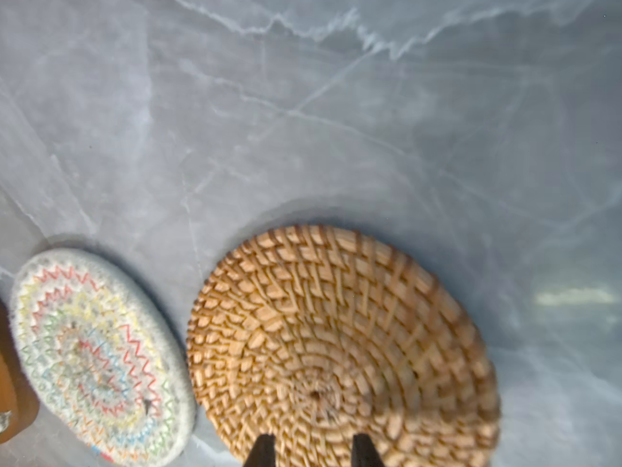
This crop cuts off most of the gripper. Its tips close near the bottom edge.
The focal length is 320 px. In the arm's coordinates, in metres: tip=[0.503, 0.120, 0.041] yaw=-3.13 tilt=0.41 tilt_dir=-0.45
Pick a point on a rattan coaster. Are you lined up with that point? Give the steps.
Rattan coaster: at (343, 346)
Where the gripper would land: (333, 411)
Offset right in the image ≈ 0.003 m
Offset up in the image ≈ 0.024 m
Image right, in the arm's axes = (cos(yaw), sin(yaw)) = (cos(-3.13), sin(-3.13)) = (-1.000, -0.012)
Image up, in the arm's axes = (-sin(yaw), cos(yaw)) = (0.012, -1.000)
Move = offset right × image right + offset up × image up = 0.003 × (-1.000, -0.012) + 0.024 × (0.012, -1.000) = (-0.003, -0.024) m
Target = tip + move = (0.503, 0.120) + (-0.003, -0.024) = (0.500, 0.096) m
Distance to move = √((-0.003)² + (-0.024)²) = 0.024 m
Lined up (within 0.02 m)? 0.024 ≥ 0.02, so no
